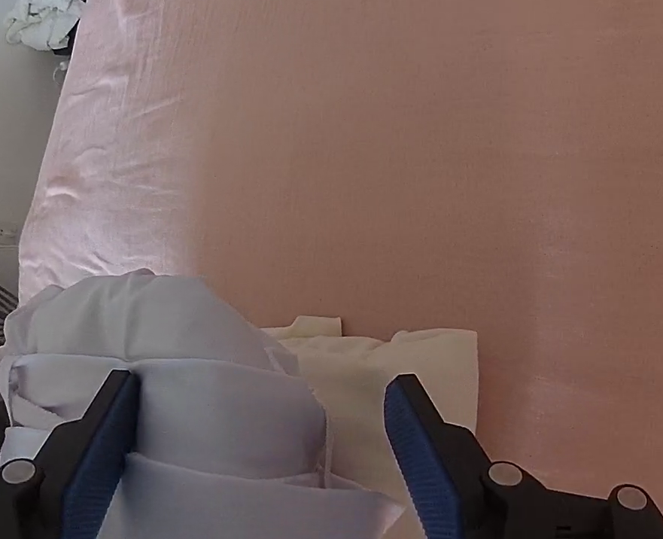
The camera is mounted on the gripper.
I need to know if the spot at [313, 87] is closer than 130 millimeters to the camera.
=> No
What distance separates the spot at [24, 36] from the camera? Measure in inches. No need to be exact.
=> 51 inches
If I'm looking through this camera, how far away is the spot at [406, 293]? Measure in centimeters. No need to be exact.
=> 18 centimeters
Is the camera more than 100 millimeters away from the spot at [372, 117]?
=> Yes
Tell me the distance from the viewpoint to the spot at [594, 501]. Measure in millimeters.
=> 74 millimeters
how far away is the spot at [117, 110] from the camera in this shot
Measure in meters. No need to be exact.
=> 0.40 meters
